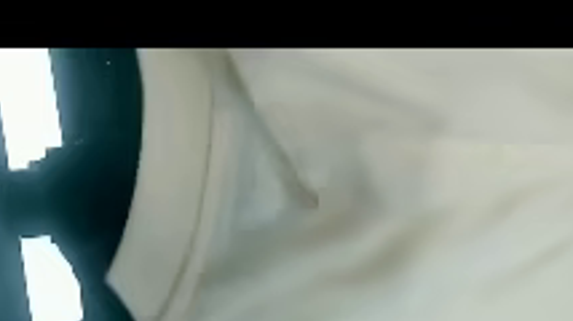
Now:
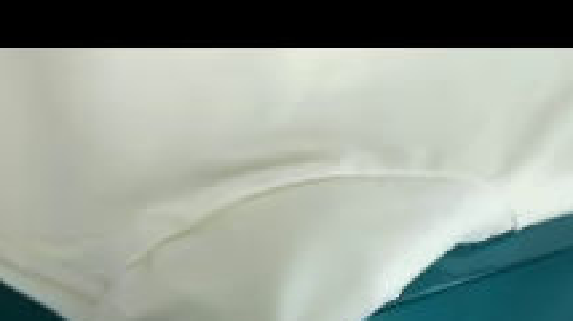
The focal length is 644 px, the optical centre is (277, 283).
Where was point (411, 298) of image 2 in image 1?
out of view
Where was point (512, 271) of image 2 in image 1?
out of view
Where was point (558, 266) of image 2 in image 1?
out of view
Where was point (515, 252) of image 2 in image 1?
out of view
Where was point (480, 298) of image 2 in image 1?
out of view
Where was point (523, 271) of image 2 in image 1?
out of view
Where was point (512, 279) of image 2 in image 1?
out of view
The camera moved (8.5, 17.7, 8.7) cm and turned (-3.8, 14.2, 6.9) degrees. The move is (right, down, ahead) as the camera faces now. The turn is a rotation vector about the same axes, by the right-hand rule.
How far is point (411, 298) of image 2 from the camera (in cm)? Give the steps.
Match in image 1: out of view, so can't triangulate
Depth by eye ≈ 40.0 cm
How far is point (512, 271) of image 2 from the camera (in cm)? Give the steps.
Match in image 1: out of view, so can't triangulate
Depth by eye ≈ 44.0 cm
